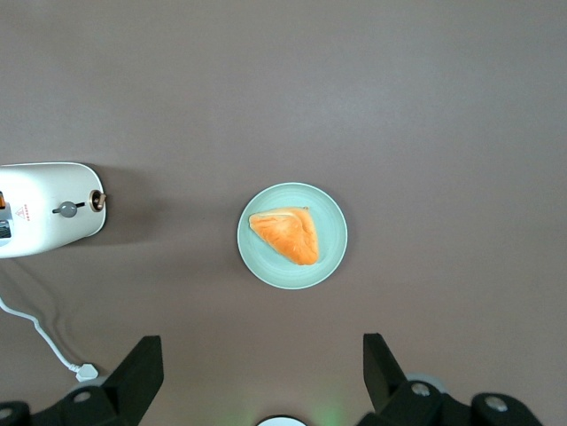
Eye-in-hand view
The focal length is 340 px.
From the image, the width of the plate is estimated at 0.201 m.
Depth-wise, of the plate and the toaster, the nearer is the toaster.
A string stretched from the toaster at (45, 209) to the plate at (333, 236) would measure 0.454 m.
